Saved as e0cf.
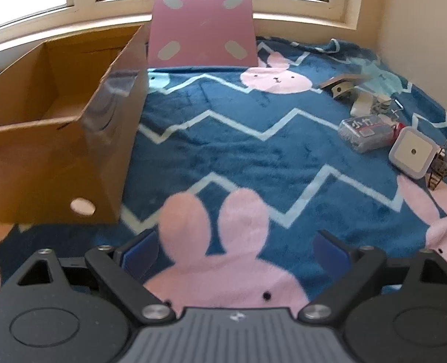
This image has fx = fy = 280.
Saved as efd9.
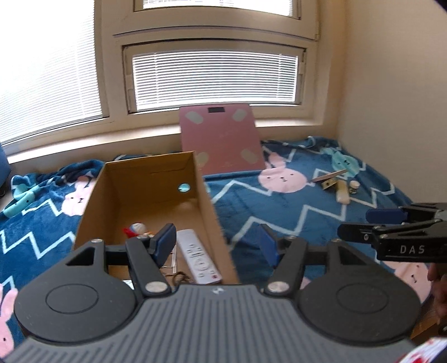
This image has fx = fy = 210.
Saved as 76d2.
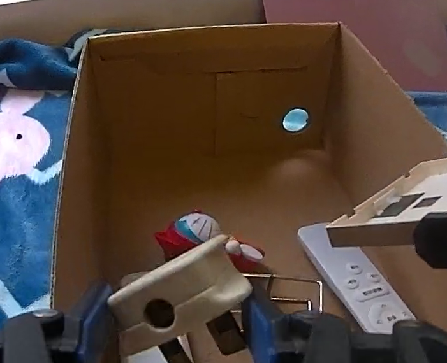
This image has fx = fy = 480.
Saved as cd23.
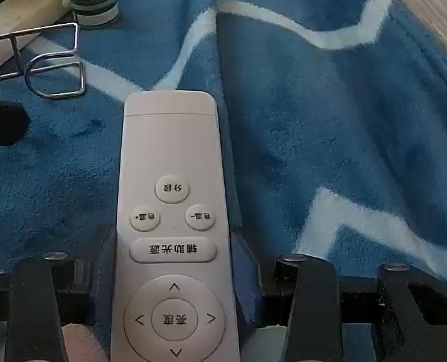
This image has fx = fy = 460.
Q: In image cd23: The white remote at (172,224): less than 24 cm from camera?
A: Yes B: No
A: A
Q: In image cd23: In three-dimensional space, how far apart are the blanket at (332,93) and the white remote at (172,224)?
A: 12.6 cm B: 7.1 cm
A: A
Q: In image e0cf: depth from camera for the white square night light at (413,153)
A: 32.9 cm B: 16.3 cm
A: A
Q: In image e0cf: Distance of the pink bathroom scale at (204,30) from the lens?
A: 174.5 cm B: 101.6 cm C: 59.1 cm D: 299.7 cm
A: C
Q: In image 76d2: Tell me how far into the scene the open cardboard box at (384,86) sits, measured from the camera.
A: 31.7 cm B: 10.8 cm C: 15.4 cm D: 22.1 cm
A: A
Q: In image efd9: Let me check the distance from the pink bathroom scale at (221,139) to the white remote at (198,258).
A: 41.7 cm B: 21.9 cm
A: A
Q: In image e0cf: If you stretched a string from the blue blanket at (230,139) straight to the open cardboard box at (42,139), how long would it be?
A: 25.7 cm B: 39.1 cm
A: A
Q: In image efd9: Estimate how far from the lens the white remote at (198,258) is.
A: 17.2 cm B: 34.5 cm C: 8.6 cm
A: B
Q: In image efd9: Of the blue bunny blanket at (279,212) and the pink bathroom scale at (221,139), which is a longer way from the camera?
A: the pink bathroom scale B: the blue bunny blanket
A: A
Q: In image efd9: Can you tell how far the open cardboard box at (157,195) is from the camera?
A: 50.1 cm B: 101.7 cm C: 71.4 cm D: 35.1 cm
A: A
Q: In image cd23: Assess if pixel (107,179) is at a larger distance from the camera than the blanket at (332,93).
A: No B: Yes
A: A
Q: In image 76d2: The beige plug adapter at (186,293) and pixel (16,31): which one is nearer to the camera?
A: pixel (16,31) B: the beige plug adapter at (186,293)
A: B
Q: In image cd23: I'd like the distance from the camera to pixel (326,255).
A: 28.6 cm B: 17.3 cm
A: B
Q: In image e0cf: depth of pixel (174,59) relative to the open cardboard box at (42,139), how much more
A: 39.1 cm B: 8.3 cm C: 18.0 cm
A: A
